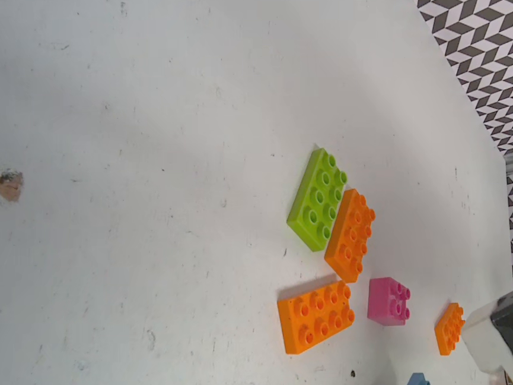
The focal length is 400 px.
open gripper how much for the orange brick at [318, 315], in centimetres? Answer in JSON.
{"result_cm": 3.0}
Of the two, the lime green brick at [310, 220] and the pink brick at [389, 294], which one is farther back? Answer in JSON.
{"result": "pink brick"}
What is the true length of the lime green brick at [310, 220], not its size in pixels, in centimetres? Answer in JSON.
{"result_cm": 6.6}
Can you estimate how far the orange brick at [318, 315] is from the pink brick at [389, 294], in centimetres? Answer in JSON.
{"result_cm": 8.7}
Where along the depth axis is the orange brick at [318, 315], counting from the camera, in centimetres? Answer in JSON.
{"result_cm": 26.3}
